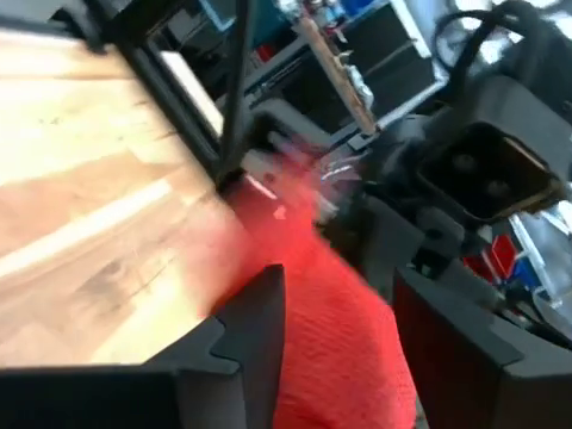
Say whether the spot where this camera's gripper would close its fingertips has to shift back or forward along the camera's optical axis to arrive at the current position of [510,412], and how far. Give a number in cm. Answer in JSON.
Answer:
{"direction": "back", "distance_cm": 5.4}

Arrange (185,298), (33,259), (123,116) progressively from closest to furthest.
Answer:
(33,259) → (185,298) → (123,116)

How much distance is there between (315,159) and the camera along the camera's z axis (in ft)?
0.571

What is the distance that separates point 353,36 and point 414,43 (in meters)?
0.481

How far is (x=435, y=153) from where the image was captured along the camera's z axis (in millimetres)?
170

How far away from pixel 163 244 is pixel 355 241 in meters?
0.277

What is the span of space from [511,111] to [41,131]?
352 millimetres

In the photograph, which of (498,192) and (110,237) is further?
(110,237)

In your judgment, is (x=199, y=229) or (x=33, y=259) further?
(x=199, y=229)

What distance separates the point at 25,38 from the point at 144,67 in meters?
0.152

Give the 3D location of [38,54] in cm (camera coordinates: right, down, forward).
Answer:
(-23.8, -15.5, 38.2)

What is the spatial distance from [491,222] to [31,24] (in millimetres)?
457

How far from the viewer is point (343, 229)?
0.166 meters

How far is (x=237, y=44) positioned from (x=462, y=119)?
1.258ft

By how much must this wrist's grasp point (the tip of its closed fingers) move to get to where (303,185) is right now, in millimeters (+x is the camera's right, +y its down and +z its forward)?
(-8, -32, 68)

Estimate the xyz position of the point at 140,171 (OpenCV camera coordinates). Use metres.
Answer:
(-0.155, -0.046, 0.420)

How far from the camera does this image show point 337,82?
208.0 cm

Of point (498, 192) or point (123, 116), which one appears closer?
point (498, 192)

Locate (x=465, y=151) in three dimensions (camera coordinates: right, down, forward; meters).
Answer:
(0.078, -0.027, 0.164)

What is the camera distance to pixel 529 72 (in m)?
0.175

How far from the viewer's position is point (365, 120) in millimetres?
2256

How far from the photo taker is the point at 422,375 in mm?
84

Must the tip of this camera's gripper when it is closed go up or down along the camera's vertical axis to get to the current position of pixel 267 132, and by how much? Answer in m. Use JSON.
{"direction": "up", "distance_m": 0.055}

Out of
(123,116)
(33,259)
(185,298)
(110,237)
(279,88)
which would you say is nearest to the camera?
(33,259)

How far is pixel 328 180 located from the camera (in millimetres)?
176

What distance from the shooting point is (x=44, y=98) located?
35.9cm

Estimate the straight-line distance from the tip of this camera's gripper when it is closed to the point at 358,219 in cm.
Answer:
5.7
